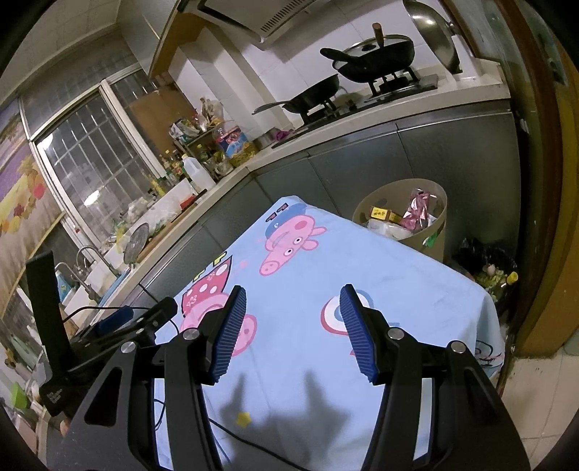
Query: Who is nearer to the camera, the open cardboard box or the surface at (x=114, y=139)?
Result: not found
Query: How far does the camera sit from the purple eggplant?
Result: not in view
Query: The yellow box near (x=384, y=214) and the surface at (x=392, y=228): distance?
Result: 7.1 centimetres
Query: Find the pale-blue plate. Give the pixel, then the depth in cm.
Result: no pale-blue plate in view
Query: Does the surface at (x=278, y=345) appear closer to the camera than the surface at (x=398, y=90) in this picture?
Result: yes
